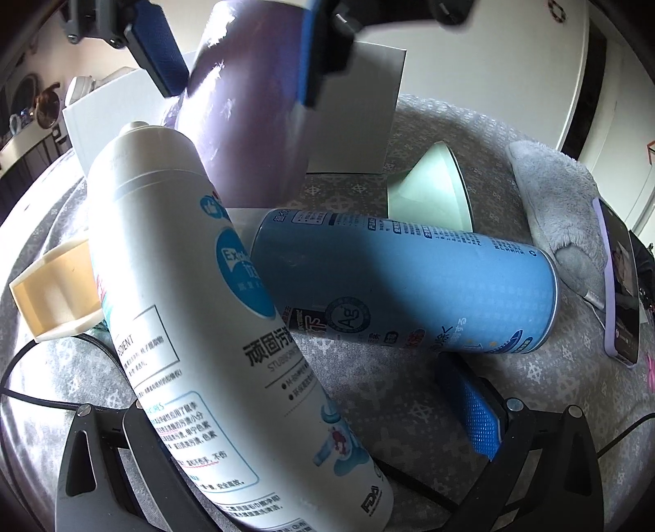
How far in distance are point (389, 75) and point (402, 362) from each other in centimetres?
18.7

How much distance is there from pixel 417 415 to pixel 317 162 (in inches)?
7.51

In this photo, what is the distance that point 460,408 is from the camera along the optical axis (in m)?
0.080

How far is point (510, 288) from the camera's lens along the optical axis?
7.4cm

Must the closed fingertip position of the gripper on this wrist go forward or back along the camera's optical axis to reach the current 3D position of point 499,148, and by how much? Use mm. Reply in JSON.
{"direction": "forward", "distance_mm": 159}

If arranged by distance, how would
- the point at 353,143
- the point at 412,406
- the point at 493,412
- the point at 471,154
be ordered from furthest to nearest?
the point at 471,154
the point at 353,143
the point at 412,406
the point at 493,412

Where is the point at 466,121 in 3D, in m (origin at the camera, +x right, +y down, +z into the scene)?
(0.255, -0.281, 0.348)

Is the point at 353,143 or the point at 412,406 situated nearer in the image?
the point at 412,406

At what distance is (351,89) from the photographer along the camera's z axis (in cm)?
14.5

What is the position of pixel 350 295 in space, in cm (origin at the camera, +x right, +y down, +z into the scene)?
(0.7, 0.7, 7.8)

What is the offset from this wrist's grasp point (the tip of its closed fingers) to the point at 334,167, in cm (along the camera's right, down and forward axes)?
(0.4, -12.7, 7.1)

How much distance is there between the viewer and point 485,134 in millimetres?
320

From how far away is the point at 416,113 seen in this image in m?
0.337

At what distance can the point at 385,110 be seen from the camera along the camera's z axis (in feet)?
0.531

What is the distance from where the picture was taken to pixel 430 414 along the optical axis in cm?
9.1

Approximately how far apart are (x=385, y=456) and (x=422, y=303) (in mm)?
65

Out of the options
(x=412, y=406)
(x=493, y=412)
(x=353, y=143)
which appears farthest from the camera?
(x=353, y=143)

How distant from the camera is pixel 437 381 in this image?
9.9 cm

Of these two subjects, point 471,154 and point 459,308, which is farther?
point 471,154

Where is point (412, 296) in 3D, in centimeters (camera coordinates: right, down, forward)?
(2.7, 0.7, 7.6)

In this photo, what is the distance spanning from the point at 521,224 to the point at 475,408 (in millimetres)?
193

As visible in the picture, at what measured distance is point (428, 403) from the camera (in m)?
0.095

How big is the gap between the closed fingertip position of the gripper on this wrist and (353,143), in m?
0.153

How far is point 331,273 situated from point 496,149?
0.375m

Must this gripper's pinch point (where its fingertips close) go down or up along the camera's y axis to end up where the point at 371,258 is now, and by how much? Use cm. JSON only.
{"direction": "up", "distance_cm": 4.1}

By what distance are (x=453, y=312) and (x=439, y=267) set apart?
0.016 metres
